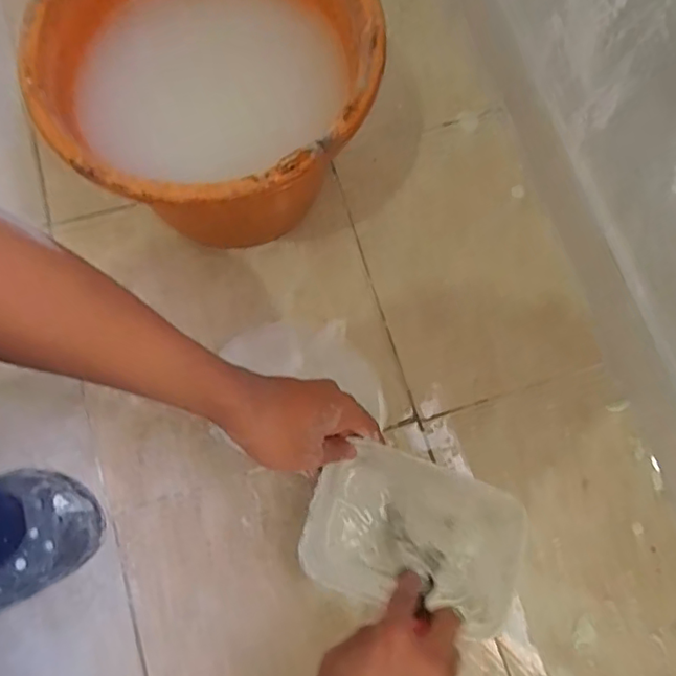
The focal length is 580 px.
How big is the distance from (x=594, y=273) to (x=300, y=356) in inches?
12.73

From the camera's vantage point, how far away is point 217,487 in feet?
1.790

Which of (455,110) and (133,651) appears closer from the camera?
(133,651)

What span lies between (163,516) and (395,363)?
10.28 inches

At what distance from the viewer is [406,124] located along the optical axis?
0.660 metres

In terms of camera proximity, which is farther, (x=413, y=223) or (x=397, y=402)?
(x=413, y=223)

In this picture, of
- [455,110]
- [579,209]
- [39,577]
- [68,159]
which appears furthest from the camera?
[455,110]

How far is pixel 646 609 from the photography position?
526 mm

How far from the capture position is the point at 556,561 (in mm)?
533

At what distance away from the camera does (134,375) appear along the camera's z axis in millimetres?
349

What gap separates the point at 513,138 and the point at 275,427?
0.441 metres

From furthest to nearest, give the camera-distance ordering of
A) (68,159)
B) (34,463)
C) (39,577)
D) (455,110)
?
(455,110)
(34,463)
(39,577)
(68,159)

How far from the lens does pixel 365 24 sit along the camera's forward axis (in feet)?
1.522

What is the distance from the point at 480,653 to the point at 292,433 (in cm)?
27.5

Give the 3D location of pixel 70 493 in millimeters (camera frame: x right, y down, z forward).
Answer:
(-230, 133, 502)

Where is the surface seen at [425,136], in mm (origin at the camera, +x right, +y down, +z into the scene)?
(99, -227, 659)

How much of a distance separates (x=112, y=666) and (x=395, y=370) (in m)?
0.363

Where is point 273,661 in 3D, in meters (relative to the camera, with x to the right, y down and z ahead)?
(-0.056, 0.281, 0.508)

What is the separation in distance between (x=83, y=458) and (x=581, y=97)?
0.575 meters

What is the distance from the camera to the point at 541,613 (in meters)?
0.522

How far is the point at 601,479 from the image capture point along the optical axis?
55.2cm

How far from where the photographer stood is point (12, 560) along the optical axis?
0.480 meters

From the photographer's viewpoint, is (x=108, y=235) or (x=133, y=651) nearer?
(x=133, y=651)
